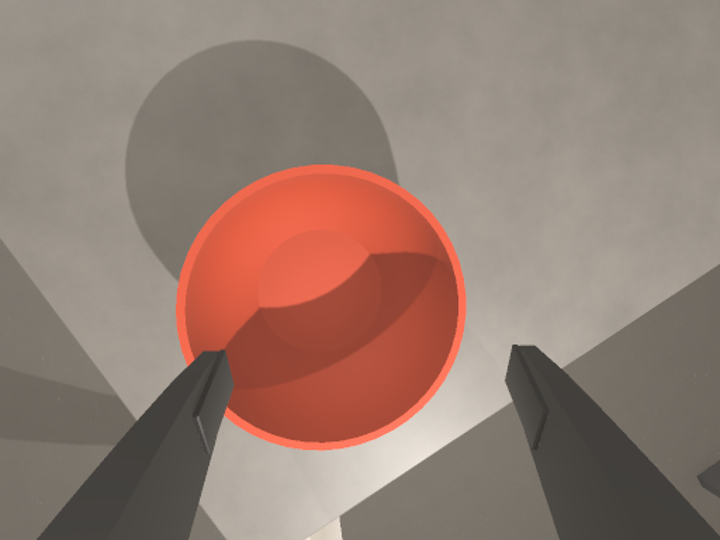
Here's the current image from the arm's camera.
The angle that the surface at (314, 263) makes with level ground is 0 deg.
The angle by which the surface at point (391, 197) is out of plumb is 7 deg.
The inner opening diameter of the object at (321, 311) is 6.1in.
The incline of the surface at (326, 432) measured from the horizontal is 86 deg.
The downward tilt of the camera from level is 80 deg.
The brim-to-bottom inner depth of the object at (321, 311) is 3.1in.
